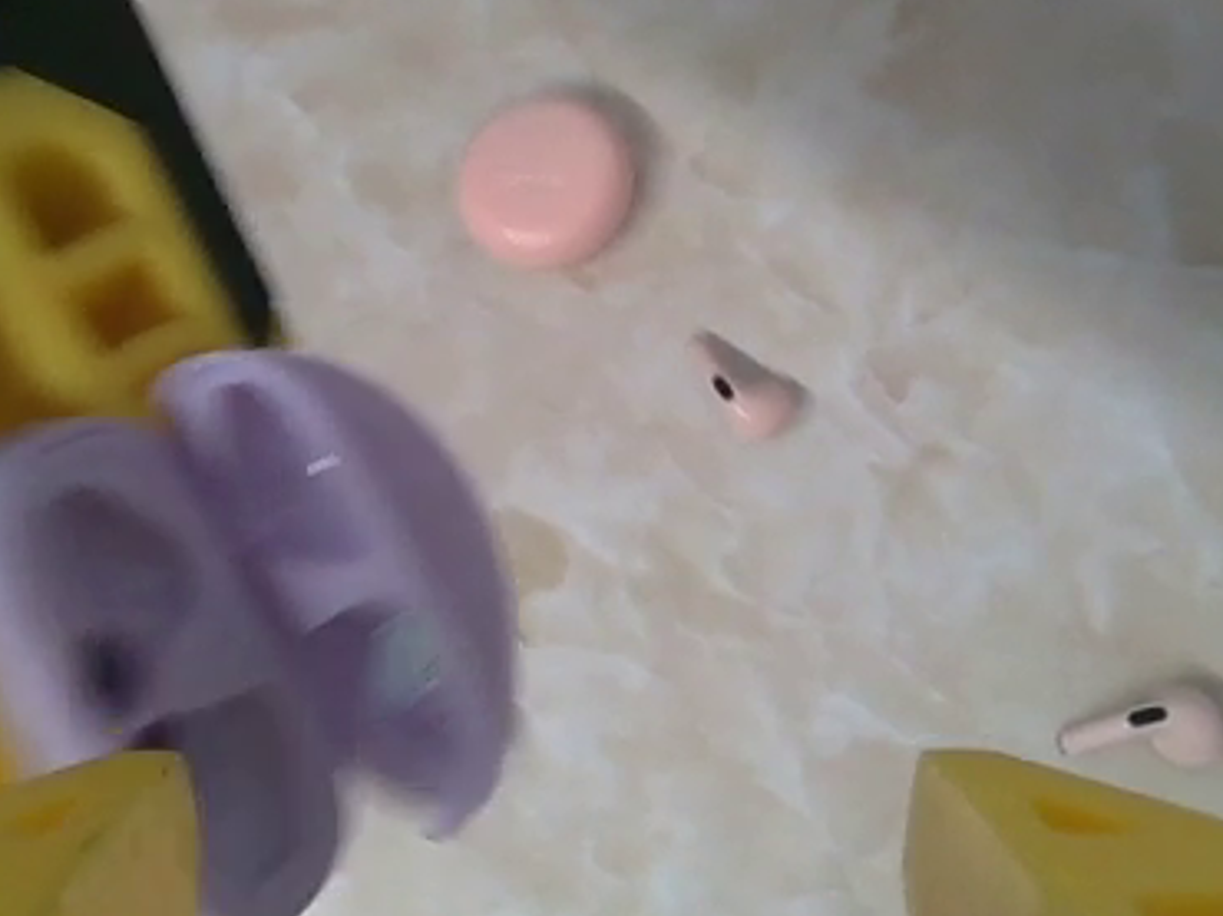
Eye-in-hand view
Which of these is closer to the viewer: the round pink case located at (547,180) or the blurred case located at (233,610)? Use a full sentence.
Of the round pink case located at (547,180) and the blurred case located at (233,610), the lower depth value goes to the blurred case.
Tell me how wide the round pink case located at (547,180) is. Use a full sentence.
Side to side, the width of the round pink case located at (547,180) is about 0.048 m.
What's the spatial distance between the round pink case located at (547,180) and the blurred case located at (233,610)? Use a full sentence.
distance from the round pink case located at (547,180) to the blurred case located at (233,610) is roughly 0.243 m
